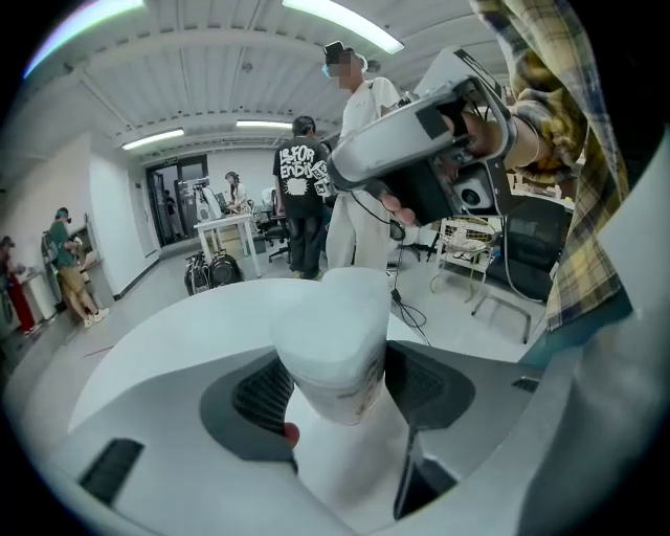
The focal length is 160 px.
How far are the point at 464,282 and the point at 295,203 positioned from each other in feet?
6.25

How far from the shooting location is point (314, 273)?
1.64 metres

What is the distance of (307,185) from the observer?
48.51 inches

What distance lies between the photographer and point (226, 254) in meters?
1.46

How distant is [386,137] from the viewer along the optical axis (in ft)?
0.24

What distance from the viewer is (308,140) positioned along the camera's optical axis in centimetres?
109.8

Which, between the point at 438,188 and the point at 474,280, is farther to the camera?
the point at 474,280

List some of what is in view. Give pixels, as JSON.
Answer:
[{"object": "white cotton swab container", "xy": [329, 344]}]

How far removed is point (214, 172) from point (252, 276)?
12.338 feet

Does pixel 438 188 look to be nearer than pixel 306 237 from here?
Yes

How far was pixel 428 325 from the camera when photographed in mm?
1017

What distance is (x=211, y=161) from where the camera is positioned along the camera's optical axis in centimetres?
312.8

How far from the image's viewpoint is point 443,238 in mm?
1281

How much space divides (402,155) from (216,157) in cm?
534.4

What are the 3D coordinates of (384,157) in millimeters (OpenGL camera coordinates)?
(29, 66, -82)

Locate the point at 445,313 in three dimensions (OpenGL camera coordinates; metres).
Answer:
(0.865, -0.372, -1.095)

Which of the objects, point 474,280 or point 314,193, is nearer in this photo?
point 314,193

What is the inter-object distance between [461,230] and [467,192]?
1.52 metres
